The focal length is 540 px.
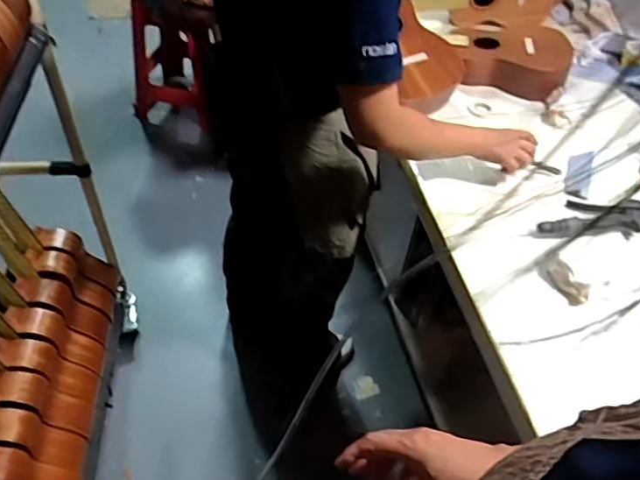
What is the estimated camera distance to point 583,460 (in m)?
0.274

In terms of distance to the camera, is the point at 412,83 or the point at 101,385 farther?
the point at 101,385

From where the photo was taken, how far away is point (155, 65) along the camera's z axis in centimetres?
241.6

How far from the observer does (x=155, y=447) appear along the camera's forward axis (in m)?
1.338

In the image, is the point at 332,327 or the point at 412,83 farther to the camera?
the point at 332,327

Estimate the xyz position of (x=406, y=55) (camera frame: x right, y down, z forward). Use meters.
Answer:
(0.167, -0.354, 1.037)

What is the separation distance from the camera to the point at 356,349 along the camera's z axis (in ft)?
5.144

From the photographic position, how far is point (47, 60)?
102.1 cm

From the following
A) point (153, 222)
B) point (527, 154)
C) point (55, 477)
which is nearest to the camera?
point (527, 154)

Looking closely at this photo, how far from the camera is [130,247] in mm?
1827

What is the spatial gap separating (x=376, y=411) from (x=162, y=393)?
0.577 metres

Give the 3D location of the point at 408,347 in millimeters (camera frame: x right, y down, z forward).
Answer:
(266, 323, 1623)

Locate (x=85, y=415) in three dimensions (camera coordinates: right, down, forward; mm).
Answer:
(-500, 374, 1177)

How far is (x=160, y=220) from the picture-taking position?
74.07 inches

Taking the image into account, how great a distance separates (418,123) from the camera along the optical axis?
812mm

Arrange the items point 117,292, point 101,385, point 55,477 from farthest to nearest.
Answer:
1. point 117,292
2. point 101,385
3. point 55,477

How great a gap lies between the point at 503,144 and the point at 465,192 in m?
0.107

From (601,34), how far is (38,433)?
61.00 inches

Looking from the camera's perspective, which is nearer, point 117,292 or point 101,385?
point 101,385

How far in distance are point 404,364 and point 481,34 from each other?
91.6 centimetres

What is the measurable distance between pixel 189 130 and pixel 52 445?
1353 millimetres

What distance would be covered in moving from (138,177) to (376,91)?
1389 millimetres

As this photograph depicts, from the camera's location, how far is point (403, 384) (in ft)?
5.096
